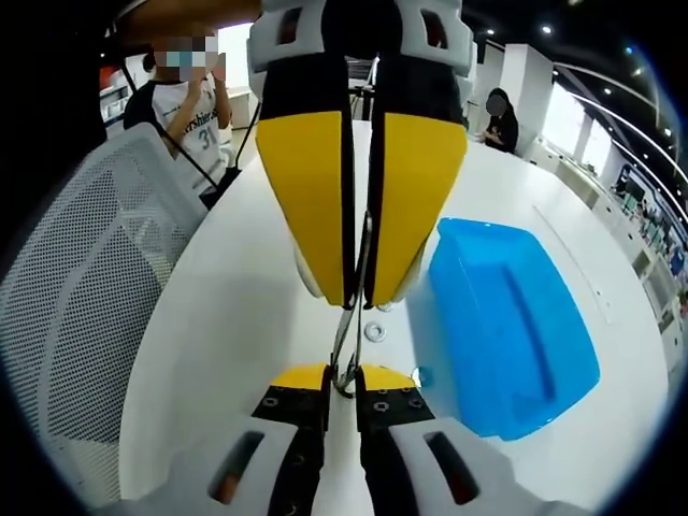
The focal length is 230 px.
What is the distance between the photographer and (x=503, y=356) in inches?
5.59

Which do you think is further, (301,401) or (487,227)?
(487,227)

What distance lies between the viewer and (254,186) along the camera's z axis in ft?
0.97

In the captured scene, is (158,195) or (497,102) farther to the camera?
(497,102)

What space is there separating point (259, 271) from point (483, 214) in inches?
12.10

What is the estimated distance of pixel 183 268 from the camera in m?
0.18

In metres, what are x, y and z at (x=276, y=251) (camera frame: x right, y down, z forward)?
(-0.068, -0.011, 0.211)

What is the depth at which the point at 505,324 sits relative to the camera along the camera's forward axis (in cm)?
16.4

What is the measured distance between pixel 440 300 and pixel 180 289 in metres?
0.23

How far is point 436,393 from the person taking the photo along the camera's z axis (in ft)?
0.42

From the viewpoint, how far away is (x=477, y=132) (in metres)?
1.91

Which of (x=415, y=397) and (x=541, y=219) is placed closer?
(x=415, y=397)

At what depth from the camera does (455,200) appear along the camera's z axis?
308mm

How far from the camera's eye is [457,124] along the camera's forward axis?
0.137 feet

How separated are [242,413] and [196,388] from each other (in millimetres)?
39

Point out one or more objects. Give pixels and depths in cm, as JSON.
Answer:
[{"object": "tweezers", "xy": [354, 291], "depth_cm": 5.9}]

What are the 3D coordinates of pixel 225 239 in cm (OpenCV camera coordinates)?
(-13.1, -2.5, 21.8)

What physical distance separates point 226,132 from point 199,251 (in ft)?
11.53
